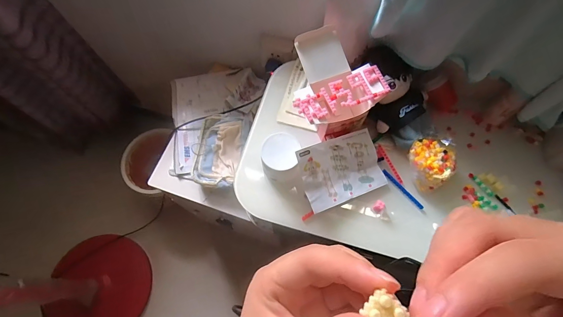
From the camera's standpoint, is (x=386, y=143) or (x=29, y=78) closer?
(x=386, y=143)

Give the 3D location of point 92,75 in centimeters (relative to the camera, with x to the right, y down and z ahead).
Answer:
(-73.9, -32.3, 113.8)

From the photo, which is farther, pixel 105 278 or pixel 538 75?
pixel 105 278

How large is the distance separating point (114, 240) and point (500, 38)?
1370mm

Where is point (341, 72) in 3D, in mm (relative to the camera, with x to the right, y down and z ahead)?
(118, -170, 573)

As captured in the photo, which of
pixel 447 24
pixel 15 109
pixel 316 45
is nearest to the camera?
pixel 447 24

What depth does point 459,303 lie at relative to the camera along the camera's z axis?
0.347 ft

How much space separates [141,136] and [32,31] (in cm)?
43.9

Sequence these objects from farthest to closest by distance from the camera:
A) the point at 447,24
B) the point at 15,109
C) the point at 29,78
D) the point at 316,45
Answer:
the point at 15,109, the point at 29,78, the point at 316,45, the point at 447,24

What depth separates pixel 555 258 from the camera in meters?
0.105

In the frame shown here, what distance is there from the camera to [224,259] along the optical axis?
1246 millimetres

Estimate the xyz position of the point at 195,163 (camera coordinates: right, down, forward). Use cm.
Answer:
(-22.5, 1.4, 76.0)

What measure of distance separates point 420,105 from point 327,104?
0.652 feet

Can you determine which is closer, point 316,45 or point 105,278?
point 316,45

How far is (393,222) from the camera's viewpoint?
553 mm

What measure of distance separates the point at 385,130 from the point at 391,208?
158 millimetres

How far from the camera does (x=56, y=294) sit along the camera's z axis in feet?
3.476

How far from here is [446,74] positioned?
0.598 m

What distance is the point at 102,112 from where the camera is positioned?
4.028ft

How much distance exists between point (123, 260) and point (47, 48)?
81.2 centimetres

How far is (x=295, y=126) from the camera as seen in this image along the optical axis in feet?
2.105

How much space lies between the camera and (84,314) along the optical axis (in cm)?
107.9

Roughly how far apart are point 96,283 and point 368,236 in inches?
43.41
